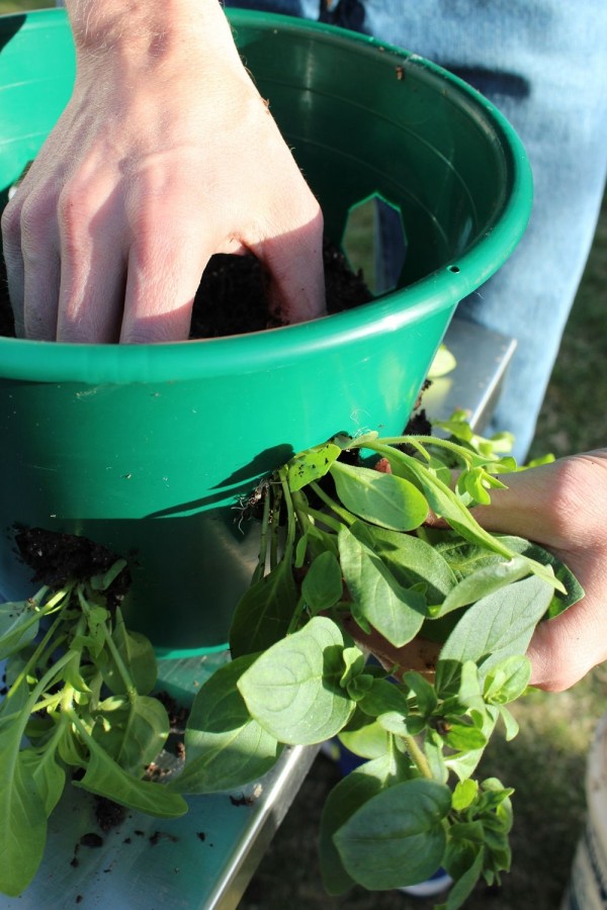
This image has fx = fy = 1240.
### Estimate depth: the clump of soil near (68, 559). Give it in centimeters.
53.0 cm

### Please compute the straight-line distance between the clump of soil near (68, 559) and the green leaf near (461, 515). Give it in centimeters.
16.9 cm

